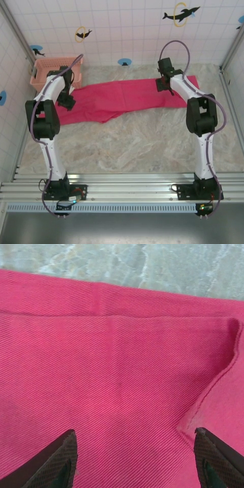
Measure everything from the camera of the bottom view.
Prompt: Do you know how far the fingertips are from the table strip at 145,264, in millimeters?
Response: roughly 156 mm

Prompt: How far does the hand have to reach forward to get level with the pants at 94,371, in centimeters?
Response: Roughly 7.3 cm ahead of the tips.

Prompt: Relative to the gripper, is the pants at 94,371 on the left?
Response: Yes.

